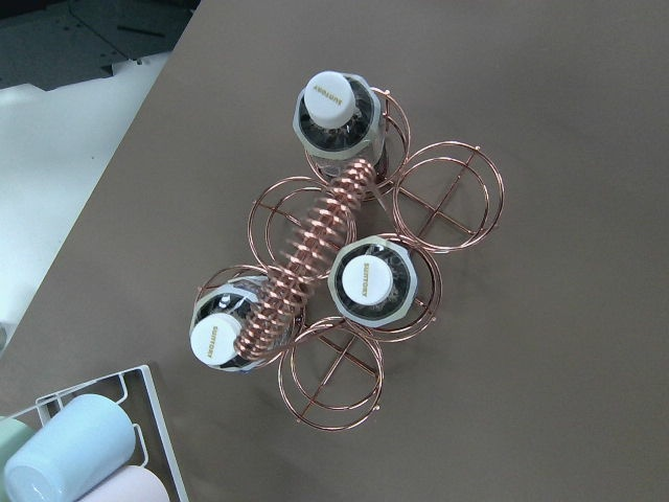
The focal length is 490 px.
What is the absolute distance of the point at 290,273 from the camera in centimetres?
33.0

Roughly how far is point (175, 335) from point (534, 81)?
0.46 meters

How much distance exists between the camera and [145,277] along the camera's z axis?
1.749 ft

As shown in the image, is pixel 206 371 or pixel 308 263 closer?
pixel 308 263

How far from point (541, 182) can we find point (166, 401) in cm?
45.7

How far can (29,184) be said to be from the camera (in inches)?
25.75

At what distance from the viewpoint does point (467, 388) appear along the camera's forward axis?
49.4 centimetres

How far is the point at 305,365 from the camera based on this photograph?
0.51 meters

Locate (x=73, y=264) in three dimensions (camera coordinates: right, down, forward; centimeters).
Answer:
(-29.1, 1.1, 54.2)

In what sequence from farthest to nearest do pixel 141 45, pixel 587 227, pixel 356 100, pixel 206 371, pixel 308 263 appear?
1. pixel 141 45
2. pixel 206 371
3. pixel 587 227
4. pixel 308 263
5. pixel 356 100

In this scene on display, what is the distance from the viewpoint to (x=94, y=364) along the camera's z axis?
0.54 meters

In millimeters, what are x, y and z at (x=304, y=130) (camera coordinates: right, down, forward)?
(-20, -82, 321)

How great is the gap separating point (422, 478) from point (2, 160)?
0.67m

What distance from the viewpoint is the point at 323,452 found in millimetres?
509

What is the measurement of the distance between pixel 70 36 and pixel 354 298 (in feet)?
1.50

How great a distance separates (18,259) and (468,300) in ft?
1.91

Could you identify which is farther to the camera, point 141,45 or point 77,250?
point 141,45

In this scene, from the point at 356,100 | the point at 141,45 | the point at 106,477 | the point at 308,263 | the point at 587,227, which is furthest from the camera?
the point at 141,45

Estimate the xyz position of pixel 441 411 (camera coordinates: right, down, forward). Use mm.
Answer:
(109, 161, 497)

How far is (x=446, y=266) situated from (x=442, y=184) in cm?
8.4

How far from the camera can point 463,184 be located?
0.50 metres

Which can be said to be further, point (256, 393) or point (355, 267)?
point (256, 393)

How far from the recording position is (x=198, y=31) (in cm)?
52.9
